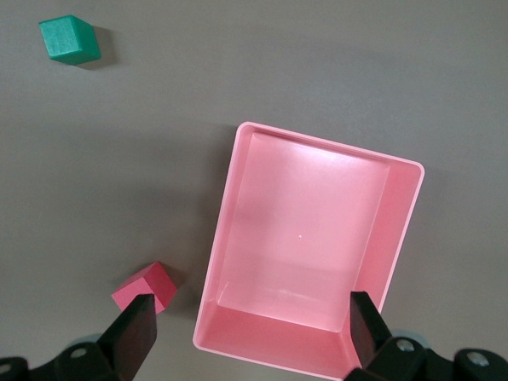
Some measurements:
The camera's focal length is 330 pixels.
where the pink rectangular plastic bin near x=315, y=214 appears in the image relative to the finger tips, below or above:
above
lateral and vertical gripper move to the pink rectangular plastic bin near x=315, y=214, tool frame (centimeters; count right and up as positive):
(8, -4)
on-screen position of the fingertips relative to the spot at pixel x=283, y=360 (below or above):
above
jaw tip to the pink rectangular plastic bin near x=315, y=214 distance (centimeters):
36
